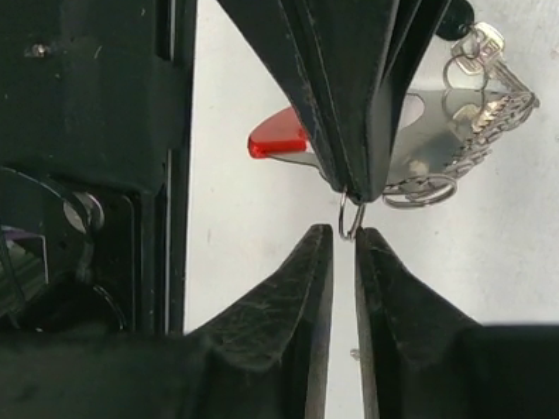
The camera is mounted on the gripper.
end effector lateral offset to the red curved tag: 0.023m left
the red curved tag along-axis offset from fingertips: 0.051m
